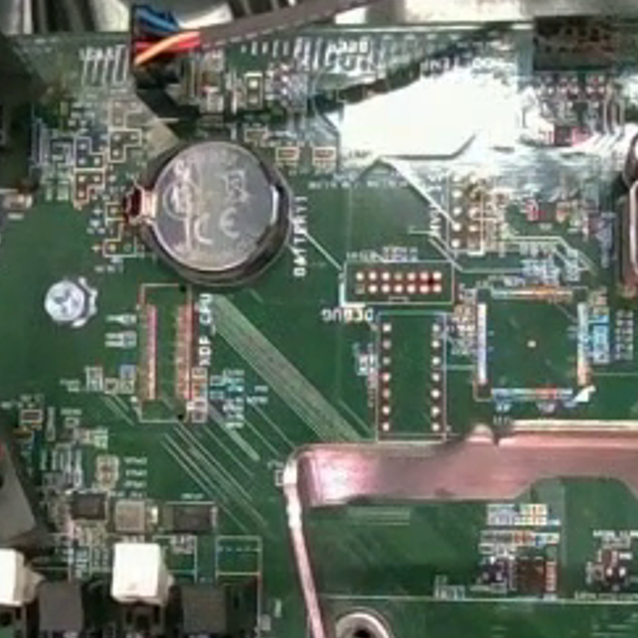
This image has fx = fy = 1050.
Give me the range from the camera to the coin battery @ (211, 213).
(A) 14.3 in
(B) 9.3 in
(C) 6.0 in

C

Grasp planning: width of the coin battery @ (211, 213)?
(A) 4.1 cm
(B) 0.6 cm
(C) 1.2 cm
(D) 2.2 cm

D

